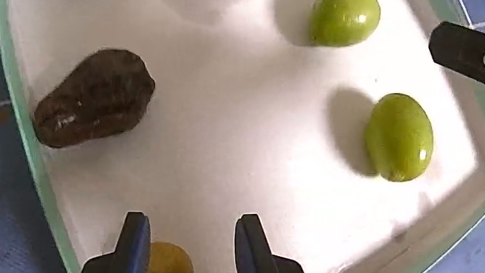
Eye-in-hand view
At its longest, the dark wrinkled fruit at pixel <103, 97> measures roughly 2.1 inches.
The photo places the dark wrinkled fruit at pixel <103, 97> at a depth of 6.4 inches.
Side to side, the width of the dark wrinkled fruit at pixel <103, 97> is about 1.3 inches.
